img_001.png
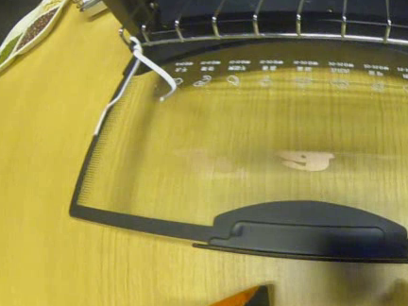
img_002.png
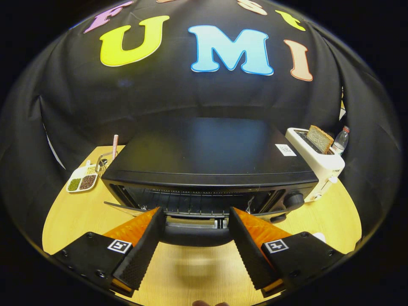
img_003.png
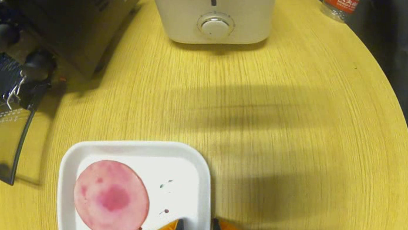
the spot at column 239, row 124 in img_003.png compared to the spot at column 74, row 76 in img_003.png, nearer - The spot at column 239, row 124 in img_003.png
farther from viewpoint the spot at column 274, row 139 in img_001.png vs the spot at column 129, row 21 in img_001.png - The spot at column 129, row 21 in img_001.png
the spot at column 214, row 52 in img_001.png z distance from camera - 22.6 centimeters
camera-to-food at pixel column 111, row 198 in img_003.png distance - 13.7 centimeters
